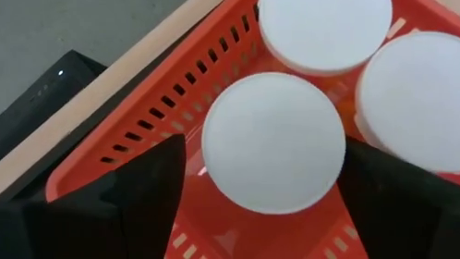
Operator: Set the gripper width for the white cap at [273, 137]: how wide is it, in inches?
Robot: 1.7
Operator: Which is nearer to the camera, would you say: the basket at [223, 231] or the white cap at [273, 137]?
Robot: white cap
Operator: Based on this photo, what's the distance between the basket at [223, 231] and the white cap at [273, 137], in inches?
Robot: 3.1
